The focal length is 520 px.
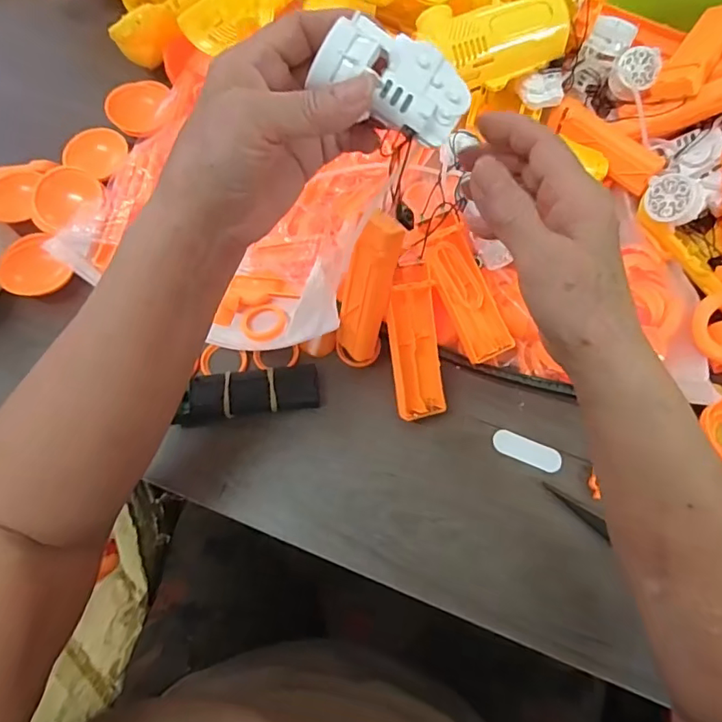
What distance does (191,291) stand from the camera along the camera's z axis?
25.0 cm

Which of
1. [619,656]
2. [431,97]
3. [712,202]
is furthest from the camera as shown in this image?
[712,202]

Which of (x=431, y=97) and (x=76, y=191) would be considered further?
(x=76, y=191)

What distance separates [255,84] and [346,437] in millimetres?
249

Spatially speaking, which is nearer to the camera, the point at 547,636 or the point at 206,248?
the point at 206,248

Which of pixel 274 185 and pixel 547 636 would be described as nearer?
pixel 274 185

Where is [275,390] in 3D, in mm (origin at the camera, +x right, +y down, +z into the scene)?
(-63, 21, 386)

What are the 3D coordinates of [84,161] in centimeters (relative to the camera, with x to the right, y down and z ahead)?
(-23.6, -17.2, 44.5)

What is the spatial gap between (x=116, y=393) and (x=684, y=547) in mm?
278

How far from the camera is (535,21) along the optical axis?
40.1cm

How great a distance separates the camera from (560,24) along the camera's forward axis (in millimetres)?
401

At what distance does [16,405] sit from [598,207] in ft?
0.948

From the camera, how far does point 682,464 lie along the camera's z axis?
0.230m

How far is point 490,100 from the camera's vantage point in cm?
47.5

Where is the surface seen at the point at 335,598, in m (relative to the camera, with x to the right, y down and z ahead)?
(-0.023, 0.218, 0.491)

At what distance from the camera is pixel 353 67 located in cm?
22.0

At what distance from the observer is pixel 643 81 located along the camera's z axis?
403mm

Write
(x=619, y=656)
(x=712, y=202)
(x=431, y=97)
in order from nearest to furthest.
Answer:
(x=431, y=97), (x=619, y=656), (x=712, y=202)

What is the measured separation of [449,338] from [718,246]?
9.15 inches

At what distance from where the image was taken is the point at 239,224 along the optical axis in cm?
23.8

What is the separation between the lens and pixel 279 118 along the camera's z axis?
21.4cm

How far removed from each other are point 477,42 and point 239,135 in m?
0.284

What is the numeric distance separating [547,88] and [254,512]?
423 mm
